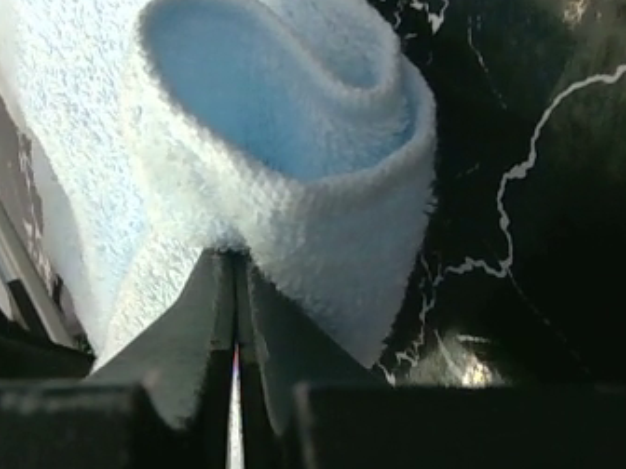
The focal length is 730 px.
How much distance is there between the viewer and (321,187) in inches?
4.08

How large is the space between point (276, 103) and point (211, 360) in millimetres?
42

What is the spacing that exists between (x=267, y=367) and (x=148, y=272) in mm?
76

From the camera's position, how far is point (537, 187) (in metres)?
0.101

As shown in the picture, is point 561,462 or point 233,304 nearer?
point 561,462

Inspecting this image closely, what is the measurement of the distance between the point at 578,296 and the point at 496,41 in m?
0.036

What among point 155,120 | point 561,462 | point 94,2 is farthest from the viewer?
point 94,2

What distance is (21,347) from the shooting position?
268 millimetres

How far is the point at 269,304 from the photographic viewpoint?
0.108 m

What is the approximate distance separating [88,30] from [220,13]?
6.5cm

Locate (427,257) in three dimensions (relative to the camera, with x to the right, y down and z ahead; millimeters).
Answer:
(19, 4, 125)

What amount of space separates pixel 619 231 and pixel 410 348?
53 millimetres

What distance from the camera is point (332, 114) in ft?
0.348

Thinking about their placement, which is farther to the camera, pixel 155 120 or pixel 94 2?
pixel 94 2

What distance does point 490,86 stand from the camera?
0.102m

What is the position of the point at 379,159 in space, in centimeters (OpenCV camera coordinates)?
(1.0, -1.1, 10.8)

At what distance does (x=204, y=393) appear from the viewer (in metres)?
0.076

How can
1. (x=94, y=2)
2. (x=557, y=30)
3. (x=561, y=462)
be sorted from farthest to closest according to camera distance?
(x=94, y=2) > (x=557, y=30) > (x=561, y=462)

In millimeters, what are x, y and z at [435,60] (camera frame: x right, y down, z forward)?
(18, -26, 109)

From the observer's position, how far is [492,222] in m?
0.110

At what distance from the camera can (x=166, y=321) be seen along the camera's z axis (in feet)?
0.331
